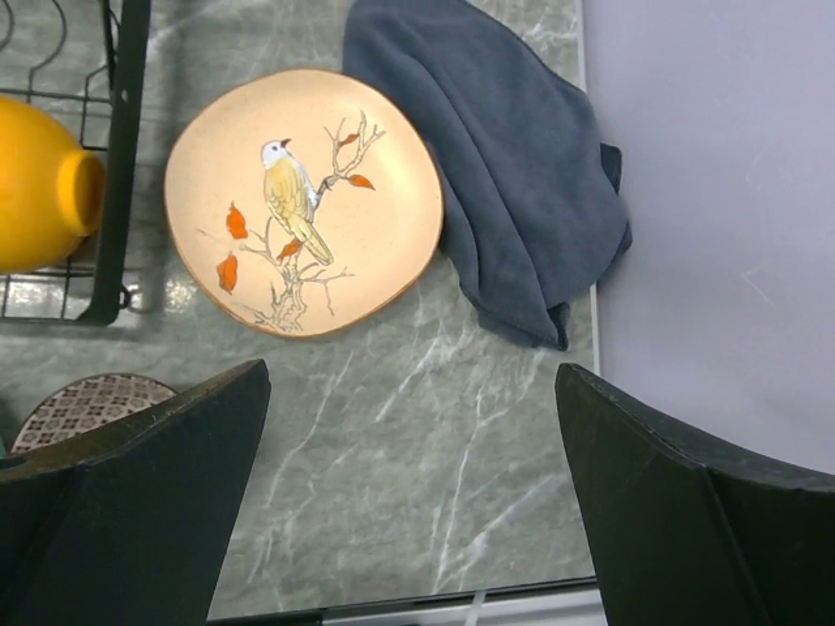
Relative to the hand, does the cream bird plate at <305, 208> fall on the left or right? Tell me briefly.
Left, judging by the image.
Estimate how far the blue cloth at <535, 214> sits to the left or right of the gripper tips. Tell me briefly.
Looks like 0.092 m to the right.
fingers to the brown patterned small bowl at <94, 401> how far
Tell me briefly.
Around 0.266 m, I'd say.
